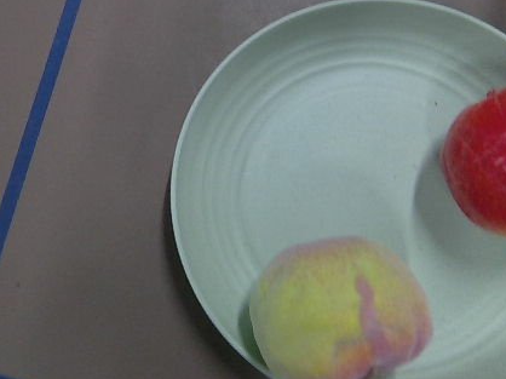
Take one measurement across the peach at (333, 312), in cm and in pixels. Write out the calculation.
Real size ≈ 8.2 cm
Endpoints: (261, 352), (410, 271)
Size in pixels = √((410 − 261)² + (352 − 271)²) = 170 px
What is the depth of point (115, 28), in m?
0.36
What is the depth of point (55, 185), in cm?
34.8
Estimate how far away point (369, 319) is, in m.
0.24
